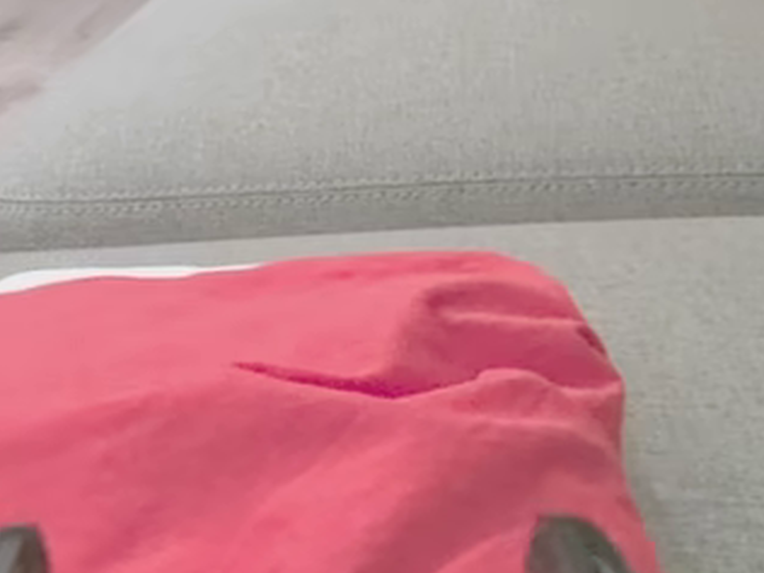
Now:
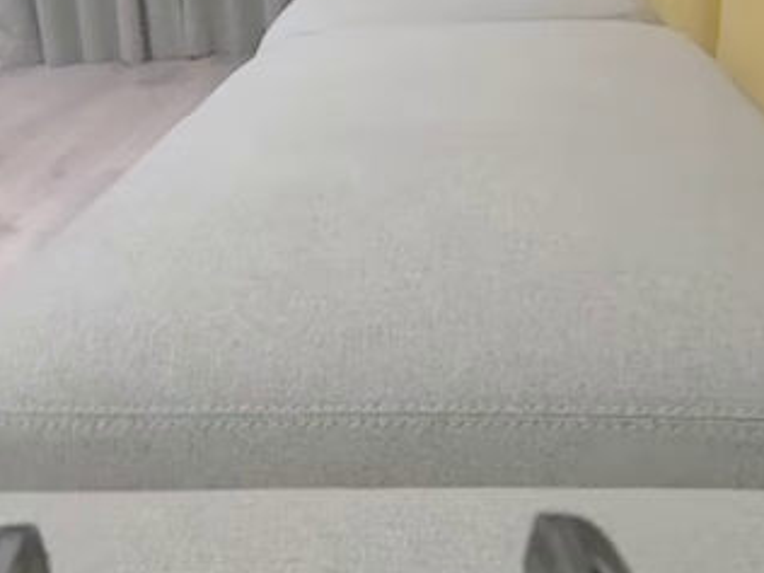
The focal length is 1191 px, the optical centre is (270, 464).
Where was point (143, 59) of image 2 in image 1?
out of view
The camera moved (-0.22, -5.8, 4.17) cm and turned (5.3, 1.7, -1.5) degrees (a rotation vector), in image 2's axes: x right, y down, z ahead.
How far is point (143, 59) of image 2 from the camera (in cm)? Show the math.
Same point in image 1: out of view, so can't triangulate
Depth by eye ≈ 361.6 cm
